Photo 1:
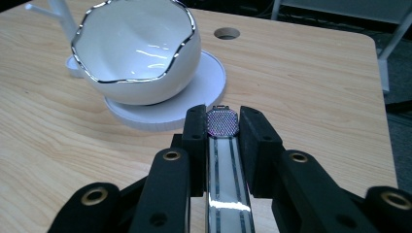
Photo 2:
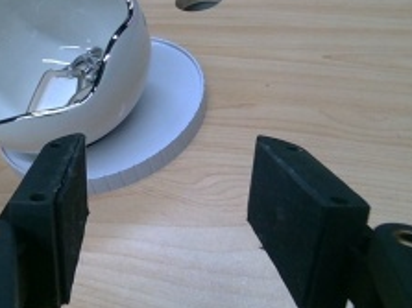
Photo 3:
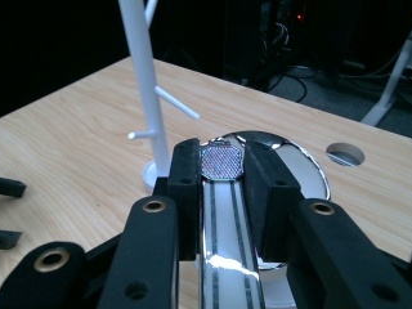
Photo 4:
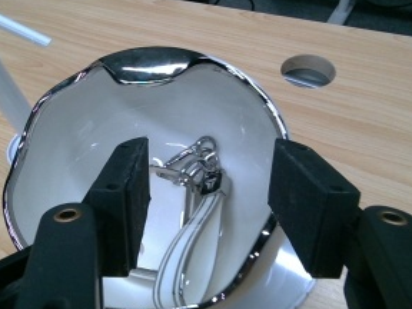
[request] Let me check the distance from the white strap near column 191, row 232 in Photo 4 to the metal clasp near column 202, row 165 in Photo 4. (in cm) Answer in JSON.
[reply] {"value_cm": 4.6}
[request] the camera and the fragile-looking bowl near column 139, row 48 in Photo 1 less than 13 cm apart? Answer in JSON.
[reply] {"value": false}
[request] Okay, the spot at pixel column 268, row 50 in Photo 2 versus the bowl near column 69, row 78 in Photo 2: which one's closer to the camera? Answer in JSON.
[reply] {"value": "bowl near column 69, row 78 in Photo 2"}
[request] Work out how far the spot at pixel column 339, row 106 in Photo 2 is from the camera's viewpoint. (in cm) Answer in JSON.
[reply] {"value_cm": 29.3}
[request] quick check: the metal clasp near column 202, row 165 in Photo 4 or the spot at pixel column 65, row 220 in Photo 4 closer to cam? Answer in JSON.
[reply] {"value": "spot at pixel column 65, row 220 in Photo 4"}
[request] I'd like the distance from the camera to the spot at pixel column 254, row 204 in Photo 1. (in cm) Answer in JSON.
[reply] {"value_cm": 18.9}
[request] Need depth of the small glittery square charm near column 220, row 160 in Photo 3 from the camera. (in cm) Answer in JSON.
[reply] {"value_cm": 11.4}
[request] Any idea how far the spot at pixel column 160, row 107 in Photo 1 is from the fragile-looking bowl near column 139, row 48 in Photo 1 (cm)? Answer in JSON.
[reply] {"value_cm": 9.4}
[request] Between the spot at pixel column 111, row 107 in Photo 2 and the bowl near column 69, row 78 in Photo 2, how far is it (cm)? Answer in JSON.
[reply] {"value_cm": 7.8}
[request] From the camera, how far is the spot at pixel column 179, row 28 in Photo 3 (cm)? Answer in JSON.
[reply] {"value_cm": 133.1}
